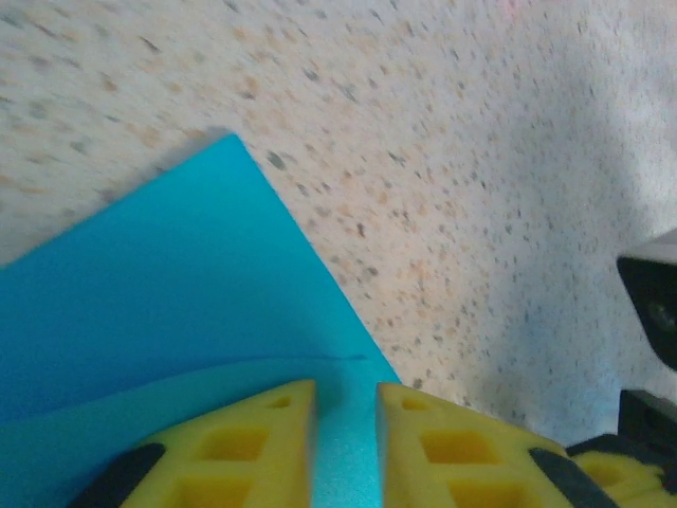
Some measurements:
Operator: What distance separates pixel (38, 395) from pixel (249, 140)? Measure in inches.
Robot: Just about 2.5 inches.
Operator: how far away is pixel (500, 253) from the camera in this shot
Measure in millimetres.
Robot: About 150 millimetres from the camera.
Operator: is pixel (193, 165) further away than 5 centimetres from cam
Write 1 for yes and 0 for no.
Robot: 1
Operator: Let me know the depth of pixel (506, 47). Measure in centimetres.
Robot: Depth: 16.3 centimetres.
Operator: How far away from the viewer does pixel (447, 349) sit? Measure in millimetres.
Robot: It's roughly 129 millimetres from the lens.
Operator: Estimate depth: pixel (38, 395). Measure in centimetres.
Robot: It's about 6.7 centimetres away.
